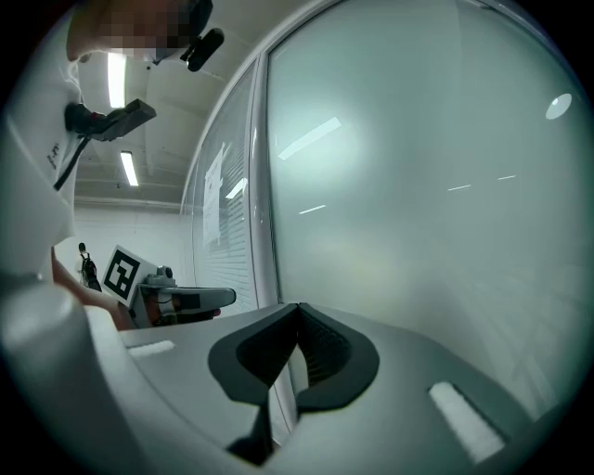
Please tell me the depth of the spot at (336,292) as seen from the camera. In centimeters, please. Roughly is fine. Digits only.
23

Taking depth into account, what's the distance between the spot at (292,253) and the spot at (336,292)? In centimeters, please. Roughly is fine. Digits only.
12

Give me the range from the camera to the spot at (174,236). In centimeters, please. Roughly is fine. Digits only.
325

Work out how far the spot at (174,236) is from the spot at (311,177). In centimeters, please. Roughly is fine. Digits only.
468

